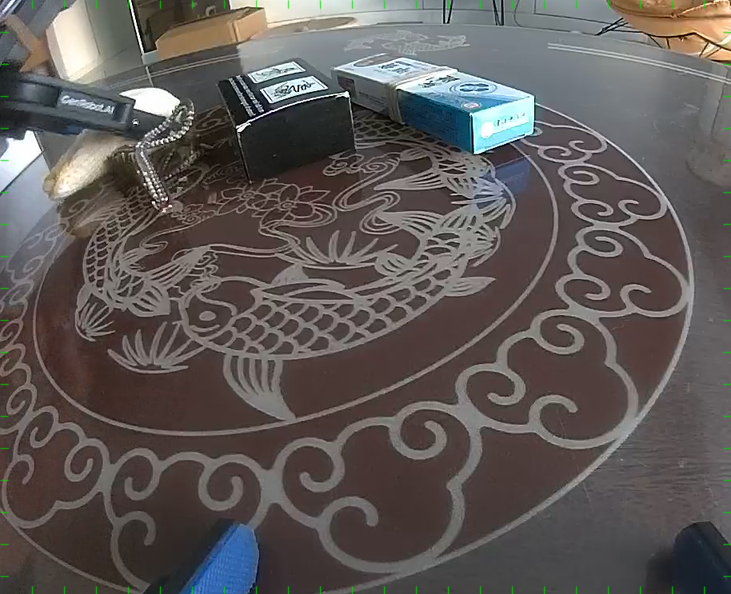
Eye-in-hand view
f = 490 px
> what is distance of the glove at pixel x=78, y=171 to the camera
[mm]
Maybe 261 millimeters.
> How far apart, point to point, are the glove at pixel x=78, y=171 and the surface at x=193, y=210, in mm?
Around 109 millimeters, point to point.
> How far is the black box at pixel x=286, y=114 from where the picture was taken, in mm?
I'd estimate 214 millimeters.
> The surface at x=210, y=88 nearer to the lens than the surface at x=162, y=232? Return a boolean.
false
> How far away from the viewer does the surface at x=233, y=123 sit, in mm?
The surface at x=233, y=123 sits about 215 millimeters away.
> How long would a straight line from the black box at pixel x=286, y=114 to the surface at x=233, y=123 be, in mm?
Approximately 25 millimeters.
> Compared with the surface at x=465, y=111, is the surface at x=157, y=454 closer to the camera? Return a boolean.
true
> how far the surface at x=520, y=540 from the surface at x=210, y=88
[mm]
Best guess: 407 millimeters.
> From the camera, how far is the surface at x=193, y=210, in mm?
The camera is 226 millimeters from the surface at x=193, y=210.
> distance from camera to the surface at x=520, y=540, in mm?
97 millimeters.
